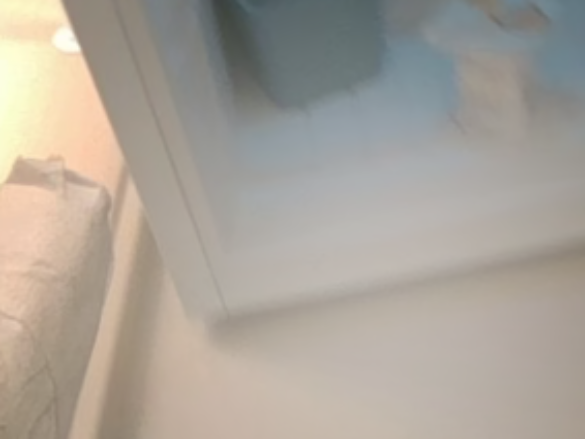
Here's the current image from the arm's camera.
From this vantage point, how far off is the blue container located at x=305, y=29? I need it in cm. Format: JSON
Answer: {"estimate_cm": 58.4}
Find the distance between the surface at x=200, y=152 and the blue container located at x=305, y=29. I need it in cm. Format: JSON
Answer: {"estimate_cm": 12.9}
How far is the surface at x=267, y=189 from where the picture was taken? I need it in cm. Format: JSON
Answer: {"estimate_cm": 56.2}
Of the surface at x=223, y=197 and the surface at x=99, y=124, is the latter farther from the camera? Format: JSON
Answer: {"estimate": true}
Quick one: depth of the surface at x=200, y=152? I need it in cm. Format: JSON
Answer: {"estimate_cm": 49.6}
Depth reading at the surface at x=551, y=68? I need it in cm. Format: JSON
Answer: {"estimate_cm": 58.9}
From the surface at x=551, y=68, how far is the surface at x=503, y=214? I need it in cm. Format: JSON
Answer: {"estimate_cm": 11.7}
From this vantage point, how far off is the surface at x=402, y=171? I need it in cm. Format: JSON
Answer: {"estimate_cm": 55.2}
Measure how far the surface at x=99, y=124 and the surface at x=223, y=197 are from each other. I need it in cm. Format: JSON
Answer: {"estimate_cm": 25.4}
